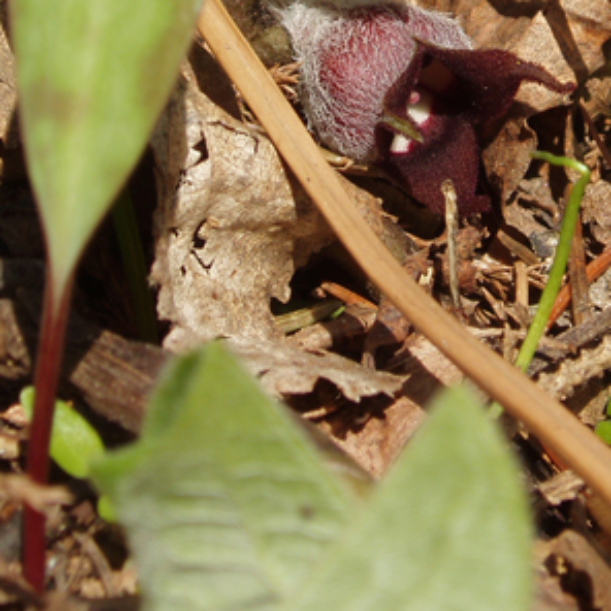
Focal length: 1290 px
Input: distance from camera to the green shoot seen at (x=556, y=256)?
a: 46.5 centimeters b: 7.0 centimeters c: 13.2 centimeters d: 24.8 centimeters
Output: c: 13.2 centimeters
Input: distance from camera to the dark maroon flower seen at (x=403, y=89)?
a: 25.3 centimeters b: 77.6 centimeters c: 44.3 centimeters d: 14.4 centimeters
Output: d: 14.4 centimeters
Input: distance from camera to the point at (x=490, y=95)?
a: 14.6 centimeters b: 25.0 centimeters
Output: a: 14.6 centimeters
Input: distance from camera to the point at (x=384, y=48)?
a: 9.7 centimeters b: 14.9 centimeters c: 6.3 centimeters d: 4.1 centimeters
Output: b: 14.9 centimeters
